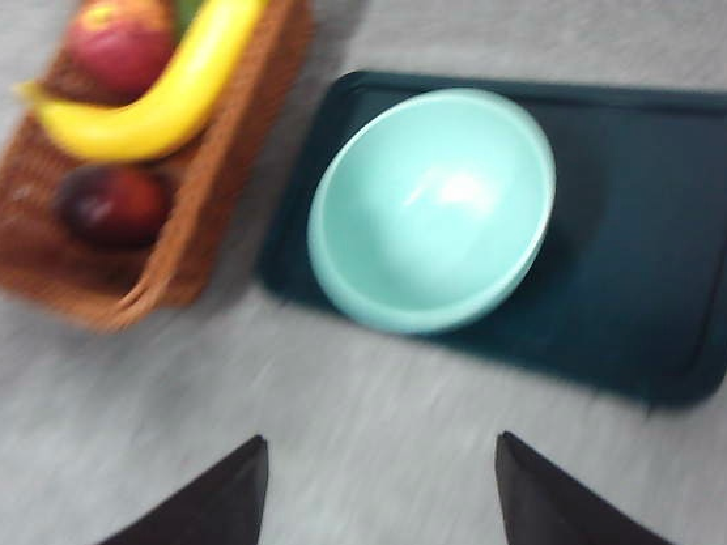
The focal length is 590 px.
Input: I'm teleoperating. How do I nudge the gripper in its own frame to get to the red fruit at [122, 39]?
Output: 17.3 cm to the left / 9.9 cm up / 33.4 cm forward
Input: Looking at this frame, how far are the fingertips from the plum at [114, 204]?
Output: 31.4 cm
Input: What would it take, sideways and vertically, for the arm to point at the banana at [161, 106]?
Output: 14.4 cm to the left / 5.7 cm up
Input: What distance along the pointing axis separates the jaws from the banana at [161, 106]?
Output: 31.1 cm
